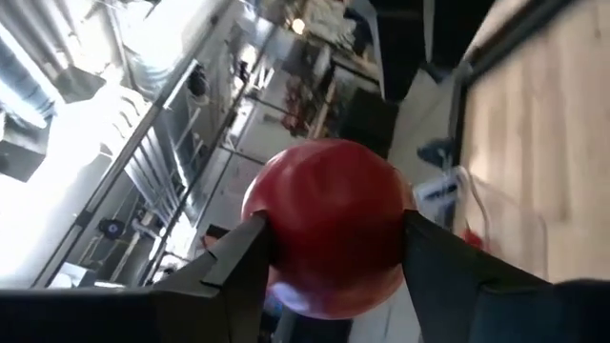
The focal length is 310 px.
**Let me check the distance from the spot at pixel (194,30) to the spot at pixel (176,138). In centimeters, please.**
155.7 centimeters

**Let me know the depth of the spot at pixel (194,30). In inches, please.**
148.3 inches

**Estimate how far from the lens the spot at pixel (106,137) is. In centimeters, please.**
274.6 centimeters

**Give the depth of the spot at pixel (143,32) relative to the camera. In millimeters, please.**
2981 millimeters

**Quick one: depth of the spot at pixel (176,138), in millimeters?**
4543 millimeters

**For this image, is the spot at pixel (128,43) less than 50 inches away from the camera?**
no

